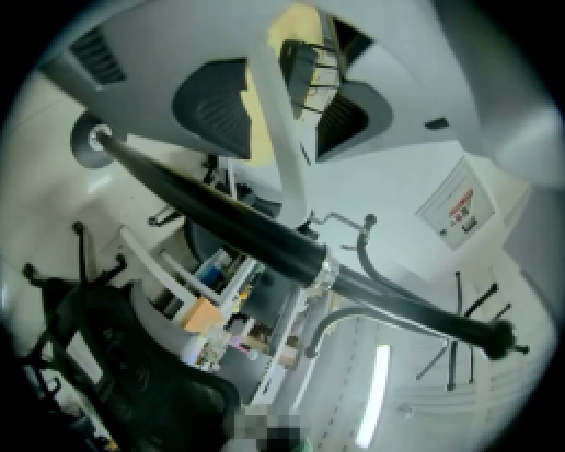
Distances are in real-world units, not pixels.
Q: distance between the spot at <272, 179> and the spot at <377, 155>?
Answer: 27.8 in.
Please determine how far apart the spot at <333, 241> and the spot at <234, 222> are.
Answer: 46.6 in.
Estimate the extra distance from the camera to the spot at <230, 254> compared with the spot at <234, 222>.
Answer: 38.5 in.
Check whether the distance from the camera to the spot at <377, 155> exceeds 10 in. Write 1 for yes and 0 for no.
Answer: 1
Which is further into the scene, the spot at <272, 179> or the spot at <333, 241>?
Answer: The spot at <333, 241>.
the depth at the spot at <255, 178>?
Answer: 40.4 in.
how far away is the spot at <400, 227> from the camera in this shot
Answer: 30.2 in.
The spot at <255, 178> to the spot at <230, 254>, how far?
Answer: 26.5 in.
